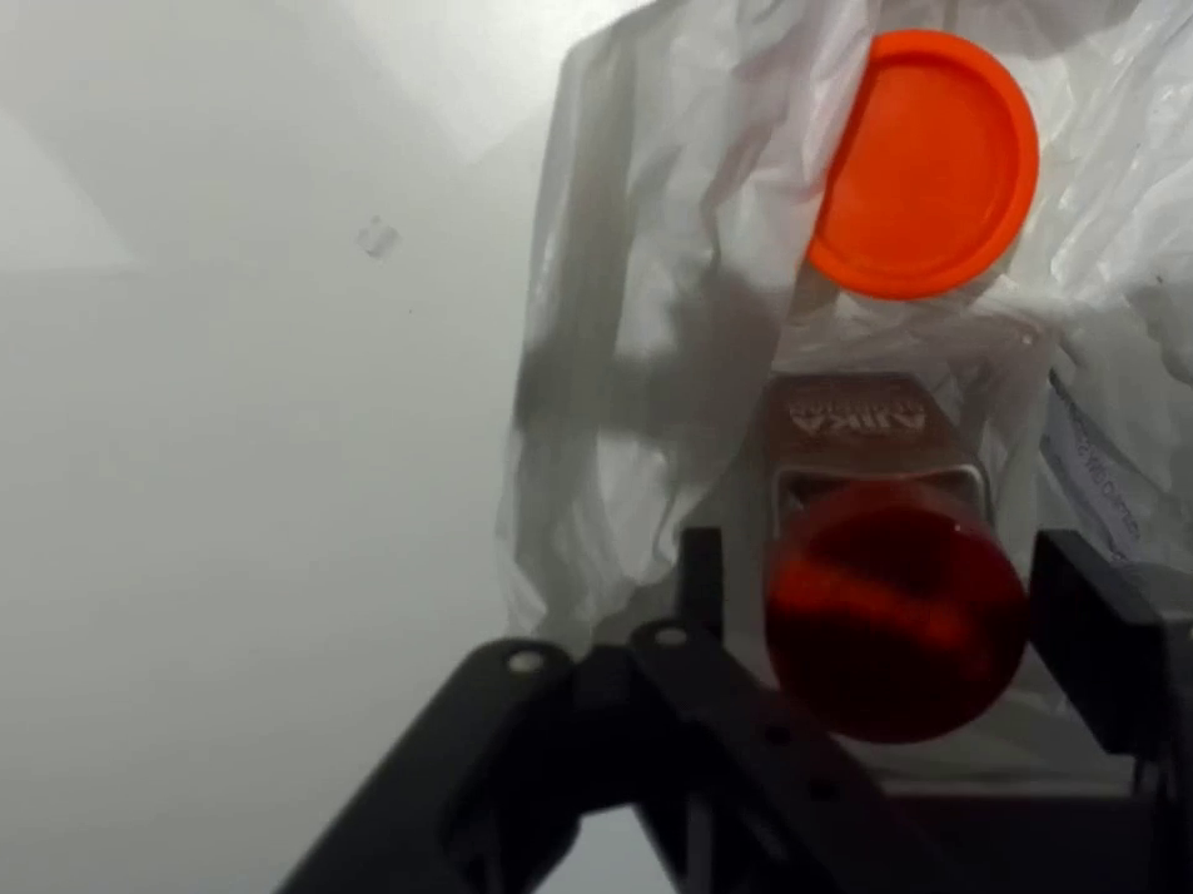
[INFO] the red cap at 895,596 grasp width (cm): 4
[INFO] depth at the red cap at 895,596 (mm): 148
